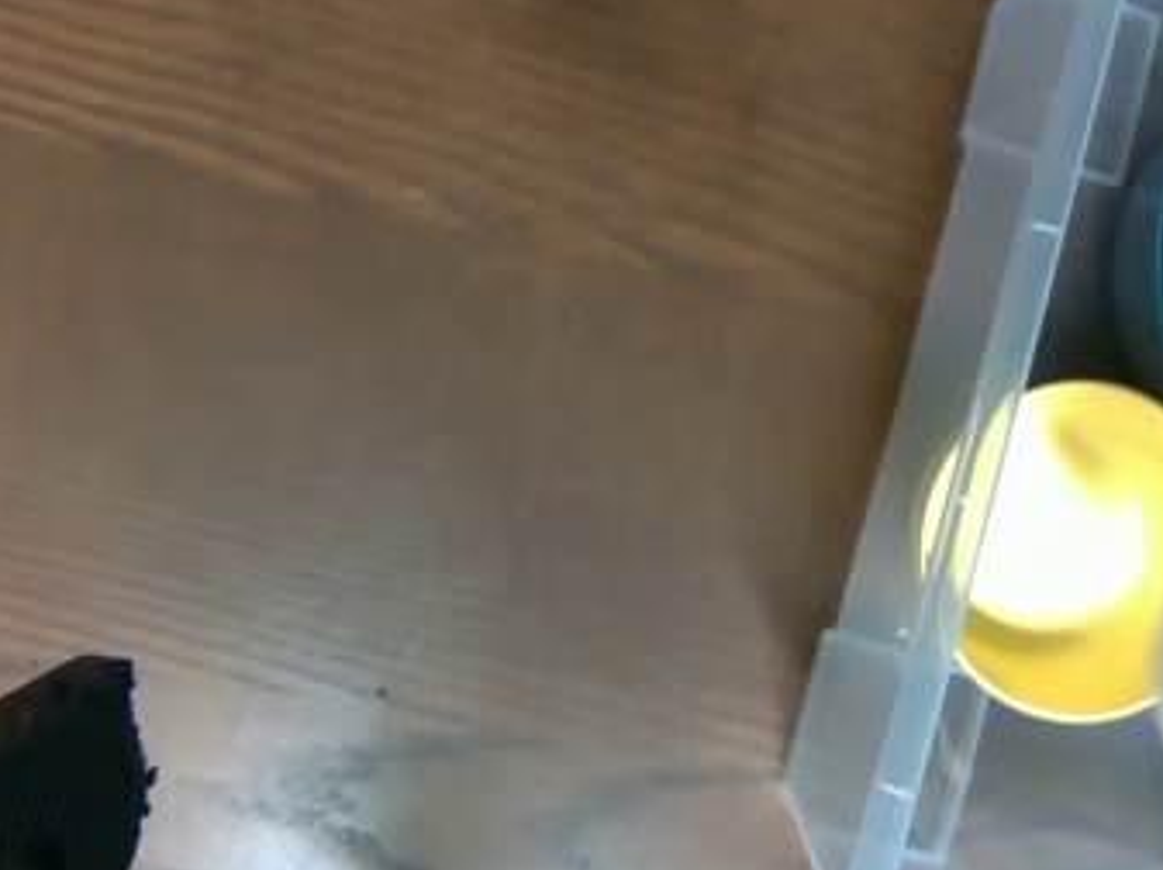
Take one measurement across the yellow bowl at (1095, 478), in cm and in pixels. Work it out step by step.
Actual size ≈ 12.1 cm
Opposite edges: (1012, 707), (1141, 394)
Size in the image = √((1141 − 1012)² + (707 − 394)²) = 339 px
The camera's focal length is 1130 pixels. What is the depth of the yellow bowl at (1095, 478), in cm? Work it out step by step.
Distance from the camera = focal length × actual size / size in the image = 1130 × 12.1 / 339 = 40.3 cm
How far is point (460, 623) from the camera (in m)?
0.420
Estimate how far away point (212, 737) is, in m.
0.403
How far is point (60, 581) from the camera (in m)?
0.397
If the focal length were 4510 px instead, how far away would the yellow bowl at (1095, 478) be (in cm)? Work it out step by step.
Distance from the camera = focal length × actual size / size in the image = 4510 × 12.1 / 339 = 161.0 cm
